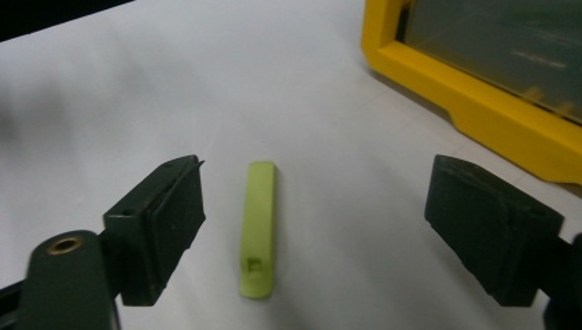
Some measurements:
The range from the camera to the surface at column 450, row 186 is 8.5cm.
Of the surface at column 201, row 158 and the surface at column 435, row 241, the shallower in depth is the surface at column 435, row 241.
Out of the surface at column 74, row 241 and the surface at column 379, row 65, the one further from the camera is the surface at column 379, row 65.
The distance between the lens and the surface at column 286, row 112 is 18.8cm.
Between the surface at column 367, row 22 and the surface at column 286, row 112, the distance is 7.2cm.
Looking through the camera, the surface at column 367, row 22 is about 17.9cm away.
